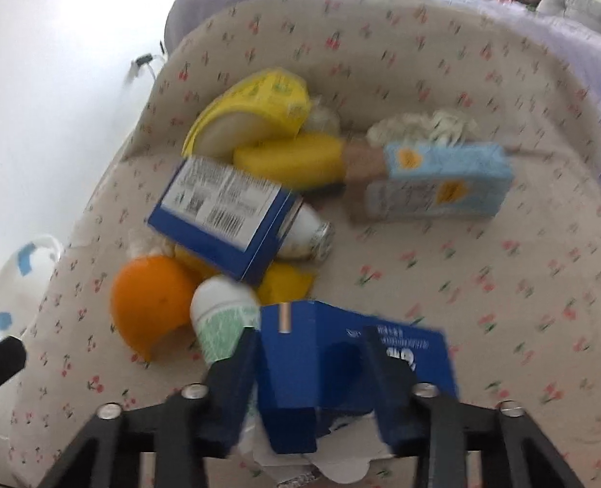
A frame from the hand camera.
Measured from the camera, the torn blue box located at [323, 369] is 99 mm away.
Measured from the camera, the light blue box located at [442, 185] is 175 mm away.
In camera coordinates, the surface at [263, 159] has a depth of 201 mm.
From the camera's viewpoint, the farther of the surface at [547, 369] and the surface at [492, 216] is the surface at [492, 216].
Of the surface at [422, 244] and the surface at [421, 385], the shallower in depth is the surface at [421, 385].
distance from the torn blue box located at [323, 369] to the light blue box located at [442, 185] is roughly 140 mm
The straight-line distance between the surface at [492, 216] and the surface at [547, 369] is 122 mm.
In this image, the depth of the surface at [349, 174] is roughly 178 mm.
